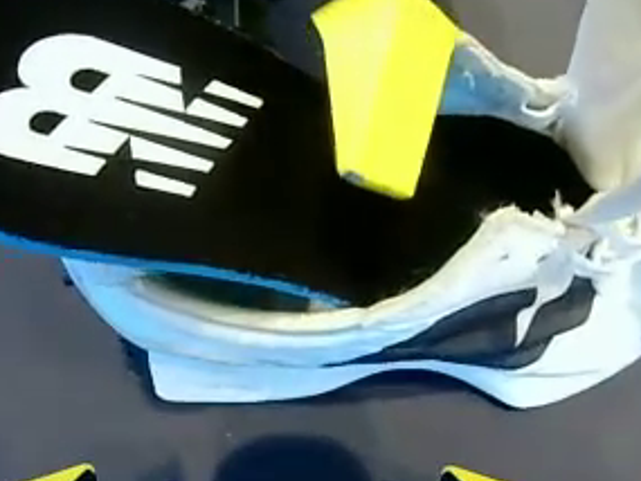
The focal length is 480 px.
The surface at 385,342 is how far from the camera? It's 4.9 in away.
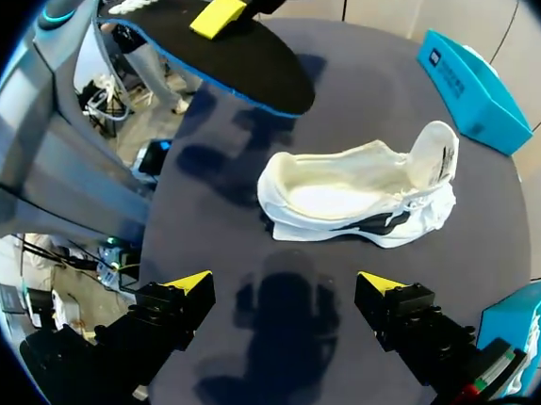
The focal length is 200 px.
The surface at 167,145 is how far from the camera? It's 35.1 in away.
